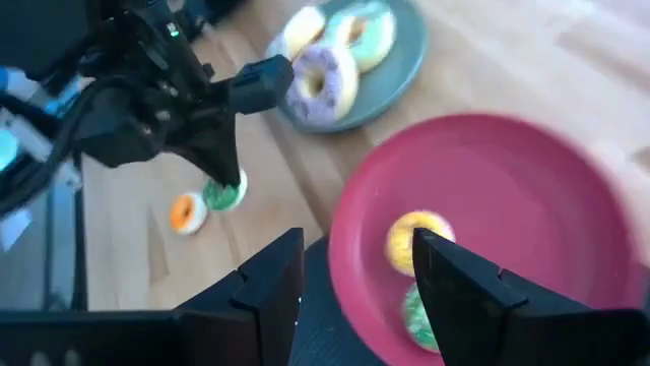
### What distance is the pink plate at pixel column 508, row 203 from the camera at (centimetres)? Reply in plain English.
The distance between the camera and the pink plate at pixel column 508, row 203 comes out to 24.6 cm.

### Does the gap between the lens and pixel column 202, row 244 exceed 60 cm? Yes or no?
No.

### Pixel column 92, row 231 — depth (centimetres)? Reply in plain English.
Measured from the camera, pixel column 92, row 231 is 47.0 cm away.

